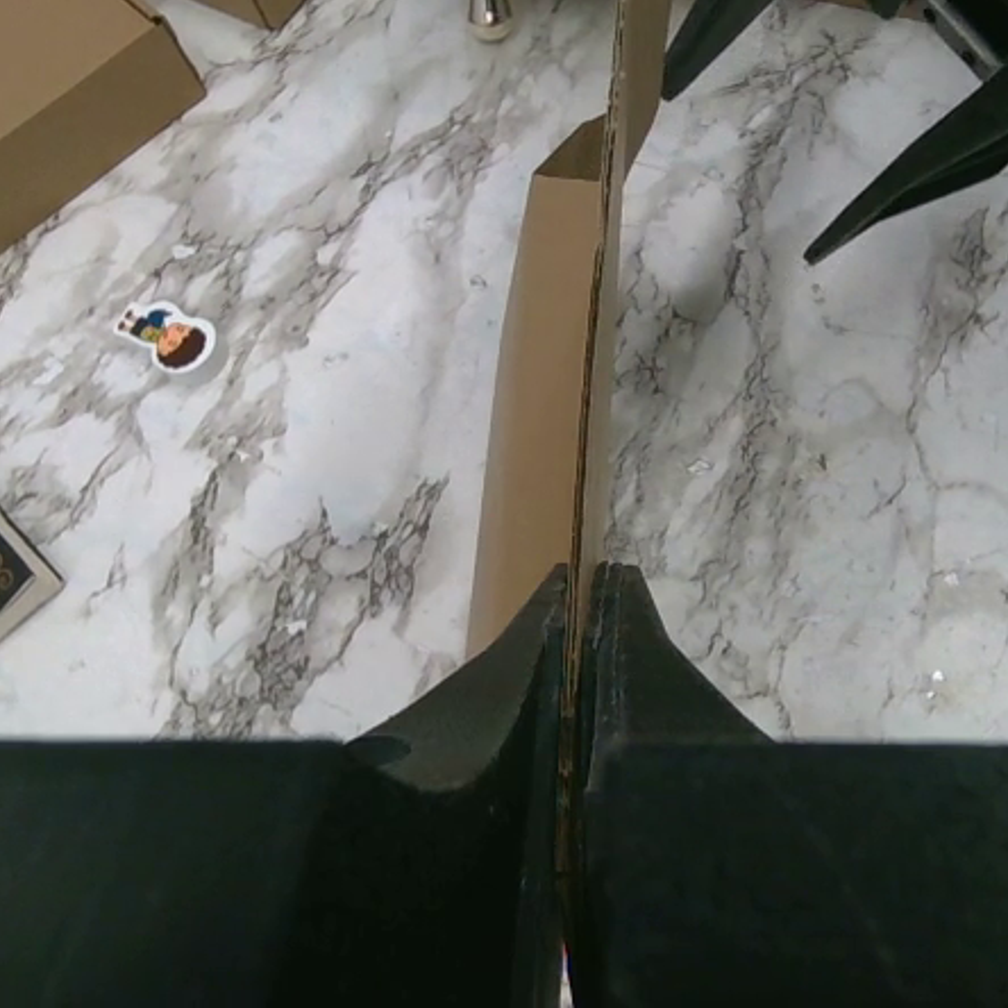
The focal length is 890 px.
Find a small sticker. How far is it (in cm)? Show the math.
Location: (180, 339)
Endpoints: (154, 361), (179, 307)
Span in the image = sqrt((179 - 154)**2 + (361 - 307)**2) = 60 px
True span ~ 2.8 cm
Distance from the camera = focal length * true span / span in the image = 890 * 2.8 / 60 = 41.5 cm
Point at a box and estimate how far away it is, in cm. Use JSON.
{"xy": [39, 76], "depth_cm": 42.0}
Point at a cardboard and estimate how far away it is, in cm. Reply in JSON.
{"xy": [548, 464], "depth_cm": 27.5}
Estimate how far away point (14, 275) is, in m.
0.441
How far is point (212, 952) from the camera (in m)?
0.029
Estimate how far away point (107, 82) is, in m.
0.429
